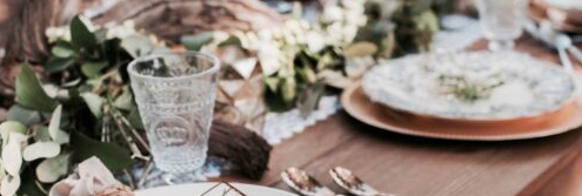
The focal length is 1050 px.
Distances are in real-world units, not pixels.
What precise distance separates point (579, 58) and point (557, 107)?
328mm

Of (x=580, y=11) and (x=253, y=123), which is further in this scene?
(x=580, y=11)

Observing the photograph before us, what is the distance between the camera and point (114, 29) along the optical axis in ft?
3.84

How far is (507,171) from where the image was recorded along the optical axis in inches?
44.3

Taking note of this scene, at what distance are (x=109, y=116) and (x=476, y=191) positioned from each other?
0.38 meters

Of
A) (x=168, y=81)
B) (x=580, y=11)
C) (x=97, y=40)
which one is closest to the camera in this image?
(x=168, y=81)

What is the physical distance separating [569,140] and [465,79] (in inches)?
6.5

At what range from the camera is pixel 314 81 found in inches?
52.6

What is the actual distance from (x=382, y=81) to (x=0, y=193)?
22.0 inches

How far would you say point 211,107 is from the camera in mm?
1028

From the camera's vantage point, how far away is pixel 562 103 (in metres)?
1.24

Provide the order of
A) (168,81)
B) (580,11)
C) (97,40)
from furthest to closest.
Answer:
(580,11)
(97,40)
(168,81)

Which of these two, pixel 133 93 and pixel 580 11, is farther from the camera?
pixel 580 11

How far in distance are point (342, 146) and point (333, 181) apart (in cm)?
12

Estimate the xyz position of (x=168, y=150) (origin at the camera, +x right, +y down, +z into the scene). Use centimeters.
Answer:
(-12, 5, 104)

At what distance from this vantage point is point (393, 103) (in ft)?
4.04

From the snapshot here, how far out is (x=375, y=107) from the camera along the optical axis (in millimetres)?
1312

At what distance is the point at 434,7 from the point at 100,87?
724 mm

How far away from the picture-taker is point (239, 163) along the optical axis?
111 cm

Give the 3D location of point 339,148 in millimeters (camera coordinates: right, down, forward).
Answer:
(55, 58, 1207)

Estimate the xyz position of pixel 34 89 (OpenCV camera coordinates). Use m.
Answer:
(-0.25, -0.01, 1.03)

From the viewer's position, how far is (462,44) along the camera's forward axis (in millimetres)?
1631

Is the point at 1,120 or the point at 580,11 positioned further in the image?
the point at 580,11
